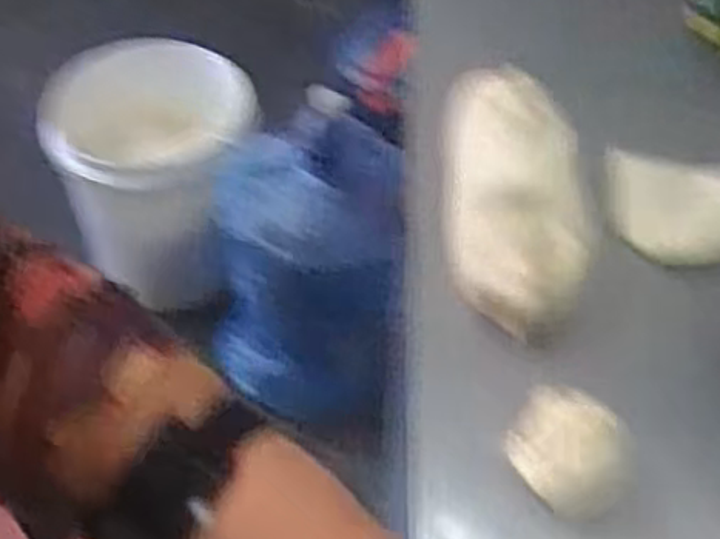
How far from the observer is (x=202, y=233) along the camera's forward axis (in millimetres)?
1414

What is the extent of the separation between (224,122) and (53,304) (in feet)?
3.951

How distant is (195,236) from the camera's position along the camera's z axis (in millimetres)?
1420

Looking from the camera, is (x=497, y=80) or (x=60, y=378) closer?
(x=60, y=378)

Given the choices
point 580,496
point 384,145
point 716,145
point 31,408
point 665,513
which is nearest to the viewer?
point 31,408

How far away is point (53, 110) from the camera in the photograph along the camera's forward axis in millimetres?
1585

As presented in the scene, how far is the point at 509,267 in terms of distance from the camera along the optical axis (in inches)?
27.32

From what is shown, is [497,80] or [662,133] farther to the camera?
[662,133]

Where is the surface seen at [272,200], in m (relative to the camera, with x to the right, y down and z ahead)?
(-0.124, -0.097, 1.388)

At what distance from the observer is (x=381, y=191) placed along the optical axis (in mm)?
1335

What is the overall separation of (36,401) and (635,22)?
0.822 metres

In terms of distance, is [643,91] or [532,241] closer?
[532,241]

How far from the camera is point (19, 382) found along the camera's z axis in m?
0.362

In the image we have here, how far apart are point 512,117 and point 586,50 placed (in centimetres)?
33.6

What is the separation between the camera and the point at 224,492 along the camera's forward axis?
14.59 inches

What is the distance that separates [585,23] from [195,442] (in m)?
0.813

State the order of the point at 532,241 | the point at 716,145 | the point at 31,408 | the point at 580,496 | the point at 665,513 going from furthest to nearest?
the point at 716,145, the point at 665,513, the point at 532,241, the point at 580,496, the point at 31,408

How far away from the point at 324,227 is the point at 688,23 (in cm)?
56.0

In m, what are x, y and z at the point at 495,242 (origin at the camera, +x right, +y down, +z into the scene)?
(0.094, -0.019, 0.704)

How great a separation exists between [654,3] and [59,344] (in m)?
0.802

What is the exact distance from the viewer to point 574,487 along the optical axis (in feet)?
2.002

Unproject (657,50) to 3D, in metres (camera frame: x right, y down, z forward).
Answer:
(0.302, -0.224, 1.027)

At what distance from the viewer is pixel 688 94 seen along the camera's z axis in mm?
1034
